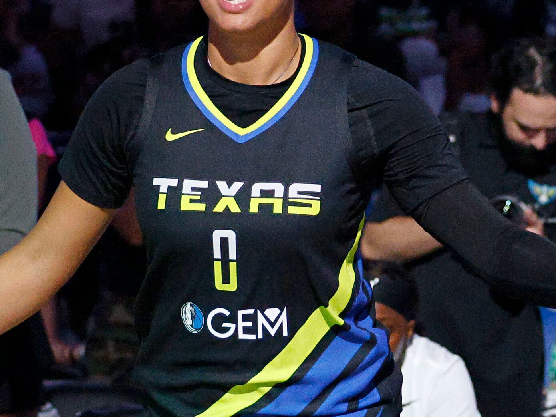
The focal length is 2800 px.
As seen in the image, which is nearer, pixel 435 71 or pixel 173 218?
pixel 173 218

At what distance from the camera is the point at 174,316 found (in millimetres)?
5942

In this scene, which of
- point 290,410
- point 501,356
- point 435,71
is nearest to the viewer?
point 290,410

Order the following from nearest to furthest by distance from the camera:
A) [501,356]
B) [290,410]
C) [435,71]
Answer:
[290,410] → [501,356] → [435,71]

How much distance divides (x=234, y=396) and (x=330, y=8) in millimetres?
7850

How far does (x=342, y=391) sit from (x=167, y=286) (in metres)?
0.44

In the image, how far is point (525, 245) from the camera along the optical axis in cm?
578

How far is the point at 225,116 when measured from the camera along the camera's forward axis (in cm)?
596

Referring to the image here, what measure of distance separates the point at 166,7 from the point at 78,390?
429 cm

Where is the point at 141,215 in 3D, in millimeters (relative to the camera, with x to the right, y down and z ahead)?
(-293, 15, 6020)

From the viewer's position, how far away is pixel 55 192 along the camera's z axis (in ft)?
20.9

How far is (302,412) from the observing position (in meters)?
5.80

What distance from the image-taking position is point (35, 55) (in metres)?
14.9

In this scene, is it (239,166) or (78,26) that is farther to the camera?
(78,26)

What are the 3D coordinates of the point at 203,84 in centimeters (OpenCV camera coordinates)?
(-16, -27, 606)

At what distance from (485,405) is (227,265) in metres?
4.25

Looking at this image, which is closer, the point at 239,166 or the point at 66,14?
the point at 239,166

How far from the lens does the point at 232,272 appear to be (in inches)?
228

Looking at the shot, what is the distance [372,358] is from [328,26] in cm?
761

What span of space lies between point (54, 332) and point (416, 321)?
2720 millimetres

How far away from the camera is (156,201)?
5912mm

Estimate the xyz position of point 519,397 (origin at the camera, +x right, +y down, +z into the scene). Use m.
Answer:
(0.85, 0.67, 9.91)

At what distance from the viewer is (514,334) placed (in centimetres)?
991
